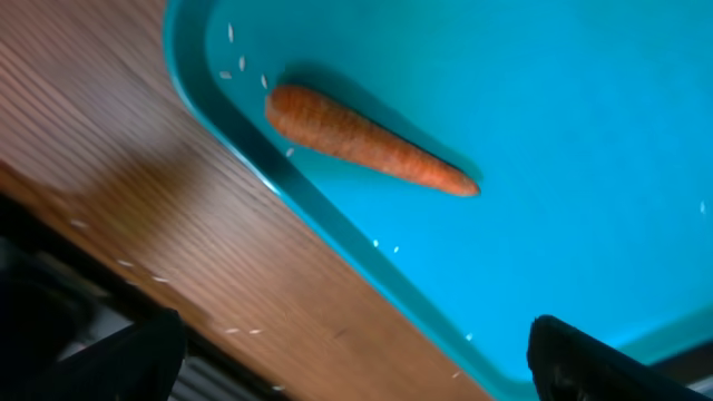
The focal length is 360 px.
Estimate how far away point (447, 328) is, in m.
0.284
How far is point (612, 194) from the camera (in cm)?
23.1
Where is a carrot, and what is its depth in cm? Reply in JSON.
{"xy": [308, 117], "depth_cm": 17.8}
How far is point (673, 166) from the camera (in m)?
0.222
